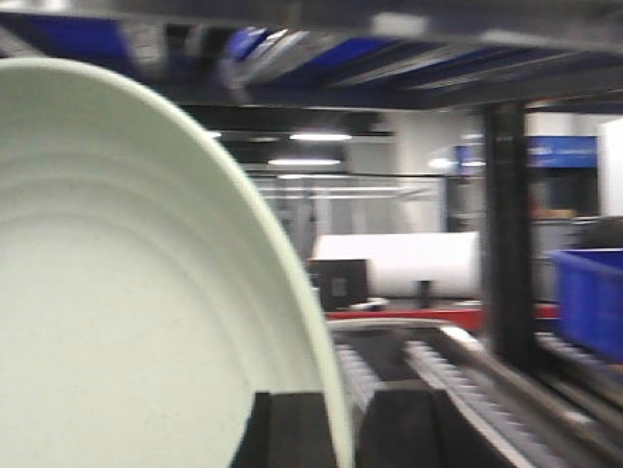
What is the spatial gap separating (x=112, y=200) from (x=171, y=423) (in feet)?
0.170

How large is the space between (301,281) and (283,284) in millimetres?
18

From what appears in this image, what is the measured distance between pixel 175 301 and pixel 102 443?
3.6 centimetres

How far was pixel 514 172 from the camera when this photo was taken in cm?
102.1

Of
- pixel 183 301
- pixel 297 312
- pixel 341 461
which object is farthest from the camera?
pixel 183 301

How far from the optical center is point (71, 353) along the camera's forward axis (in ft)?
0.545

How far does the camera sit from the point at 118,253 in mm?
164

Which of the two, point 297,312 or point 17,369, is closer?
point 297,312

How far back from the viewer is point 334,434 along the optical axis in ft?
0.300

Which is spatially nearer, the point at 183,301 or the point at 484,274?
the point at 183,301

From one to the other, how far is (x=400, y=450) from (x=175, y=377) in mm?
81

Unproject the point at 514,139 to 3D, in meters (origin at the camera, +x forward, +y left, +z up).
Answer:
(1.016, -0.297, 0.138)

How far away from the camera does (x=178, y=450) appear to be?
0.155 metres

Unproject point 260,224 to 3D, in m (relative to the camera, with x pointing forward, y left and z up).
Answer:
(0.128, 0.009, 0.002)

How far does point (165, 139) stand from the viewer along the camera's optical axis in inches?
5.54

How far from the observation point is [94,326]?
0.165 meters

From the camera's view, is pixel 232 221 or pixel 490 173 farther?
pixel 490 173

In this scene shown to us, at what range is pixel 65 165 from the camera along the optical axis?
0.165 metres

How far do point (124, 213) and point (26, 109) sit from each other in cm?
3.1

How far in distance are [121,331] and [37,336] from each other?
0.022 meters

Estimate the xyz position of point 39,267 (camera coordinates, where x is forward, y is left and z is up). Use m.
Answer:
(0.171, 0.064, -0.008)

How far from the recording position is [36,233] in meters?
0.171

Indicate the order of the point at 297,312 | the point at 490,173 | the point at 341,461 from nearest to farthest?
the point at 341,461 → the point at 297,312 → the point at 490,173
